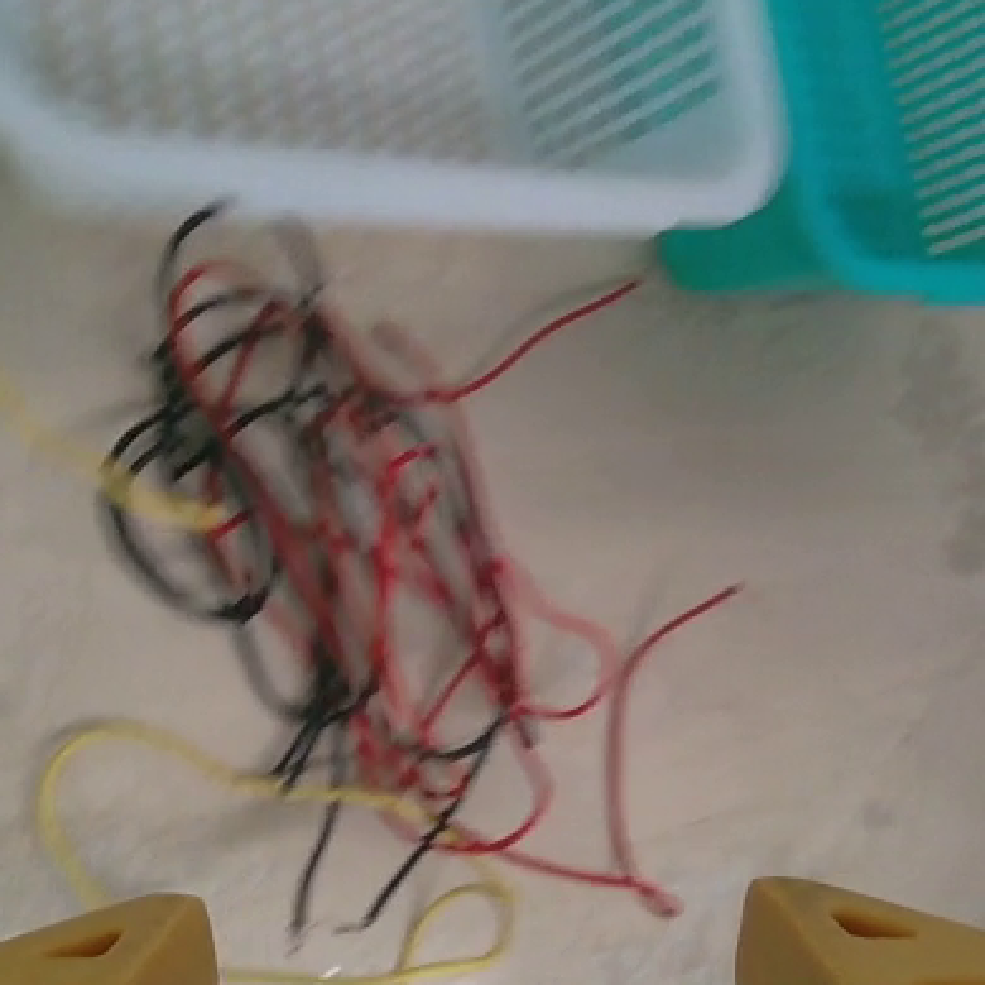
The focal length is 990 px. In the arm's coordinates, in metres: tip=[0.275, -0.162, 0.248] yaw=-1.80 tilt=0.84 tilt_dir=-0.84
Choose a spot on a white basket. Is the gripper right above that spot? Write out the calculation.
White basket: pixel (561, 99)
Spot straight below the gripper: (39, 819)
Error right in the picture ≈ 0.159 m
Error up in the picture ≈ 0.270 m
Picture right, in the arm's axes = (cos(yaw), sin(yaw)) = (cos(-1.80), sin(-1.80)) = (-0.227, -0.974)
Picture up, in the arm's axes = (-sin(yaw), cos(yaw)) = (0.974, -0.227)
Move = error right · picture right + error up · picture up = 0.159 · (-0.227, -0.974) + 0.270 · (0.974, -0.227) = (0.227, -0.216) m
Goal = tip + move = (0.275, -0.162) + (0.227, -0.216) = (0.502, -0.378) m
Distance to move = √(0.227² + (-0.216)²) = 0.313 m
Lined up (within 0.02 m)? 0.313 ≥ 0.02, so no
